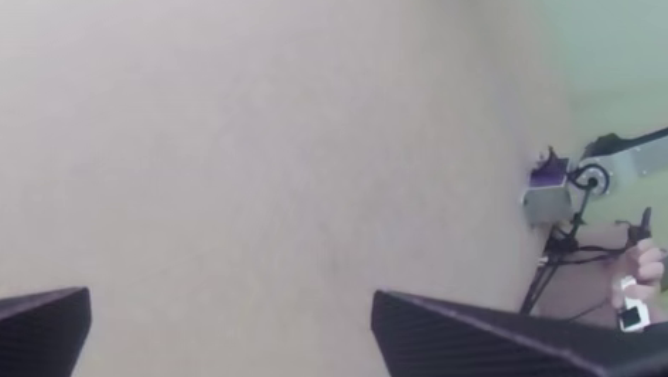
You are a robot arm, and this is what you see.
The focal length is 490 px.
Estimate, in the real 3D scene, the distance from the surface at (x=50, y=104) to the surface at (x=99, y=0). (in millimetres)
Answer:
Best guess: 71 millimetres.
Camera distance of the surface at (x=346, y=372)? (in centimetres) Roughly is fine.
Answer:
The camera is 36 centimetres from the surface at (x=346, y=372).
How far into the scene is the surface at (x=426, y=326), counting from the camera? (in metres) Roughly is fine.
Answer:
I'd say 0.09 metres.
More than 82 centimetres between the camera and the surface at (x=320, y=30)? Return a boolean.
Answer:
false
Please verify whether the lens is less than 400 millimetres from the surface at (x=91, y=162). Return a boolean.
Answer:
true
